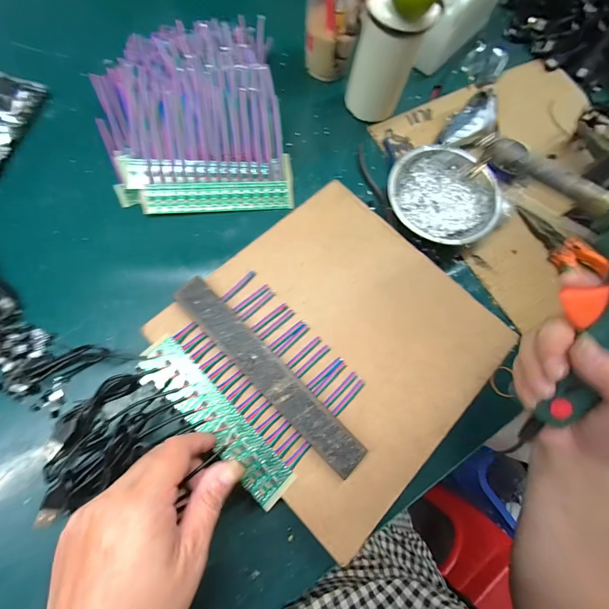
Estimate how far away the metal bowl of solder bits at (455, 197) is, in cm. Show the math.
Opposite edges: (387, 195), (504, 195)
True size ≈ 13.9 cm
Size in the image = 504 − 387 = 117 px
Focal length ≈ 300 px
Distance = focal length × true size / size in the image = 300 × 13.9 / 117 = 35.6 cm
